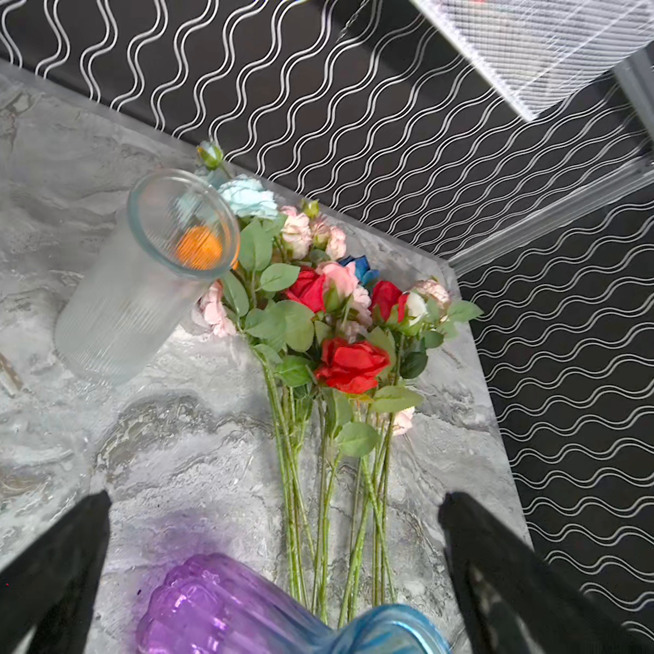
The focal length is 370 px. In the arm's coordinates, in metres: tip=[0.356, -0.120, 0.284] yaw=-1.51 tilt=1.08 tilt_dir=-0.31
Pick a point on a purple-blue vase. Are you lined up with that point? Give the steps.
Purple-blue vase: at (260, 618)
Going straight down, the gripper lands at: (77, 522)
Gap right in the picture ≈ 0.099 m
Gap up in the picture ≈ -0.051 m
Picture right, in the arm's axes = (cos(yaw), sin(yaw)) = (cos(-1.51), sin(-1.51)) = (0.061, -0.998)
Picture up, in the arm's axes = (-sin(yaw), cos(yaw)) = (0.998, 0.061)
Move = gap right × picture right + gap up × picture up = 0.099 × (0.061, -0.998) + (-0.051) × (0.998, 0.061) = (-0.045, -0.102) m
New position = tip + move = (0.356, -0.120) + (-0.045, -0.102) = (0.311, -0.222) m
Distance to move = √((-0.045)² + (-0.102)²) = 0.111 m
Lined up (within 0.02 m)? 0.111 ≥ 0.02, so no
